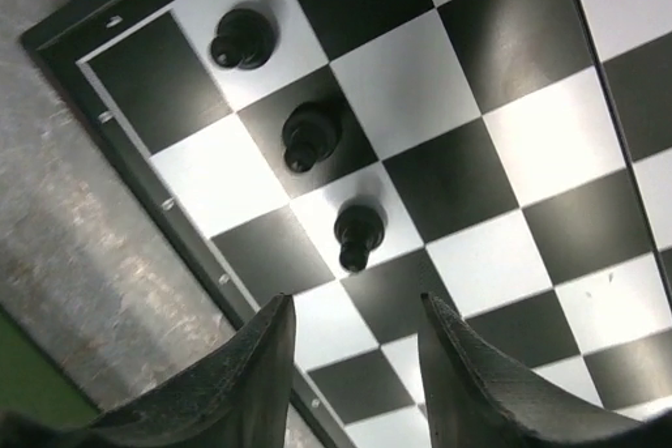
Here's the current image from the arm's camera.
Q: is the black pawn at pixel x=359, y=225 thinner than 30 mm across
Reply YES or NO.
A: YES
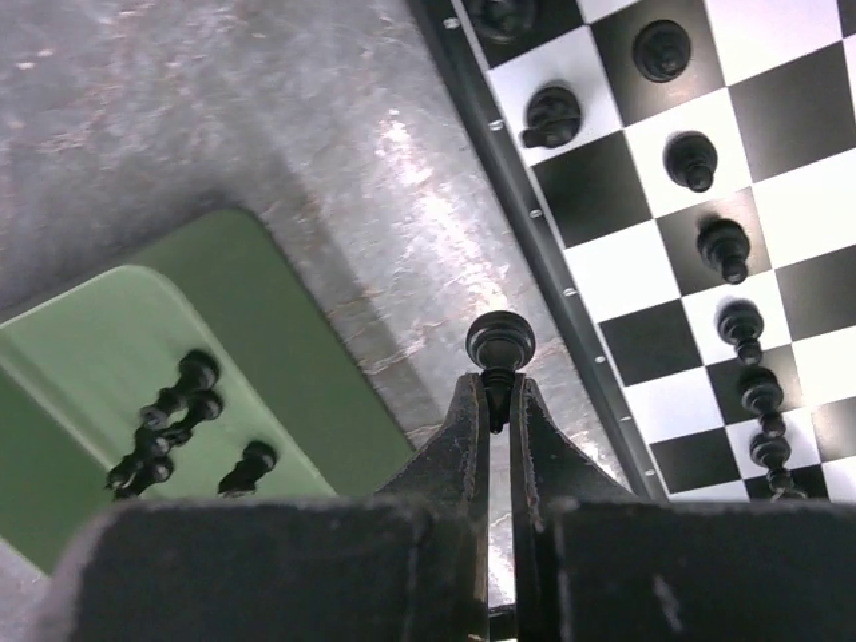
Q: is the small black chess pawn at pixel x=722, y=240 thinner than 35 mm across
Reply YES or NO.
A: YES
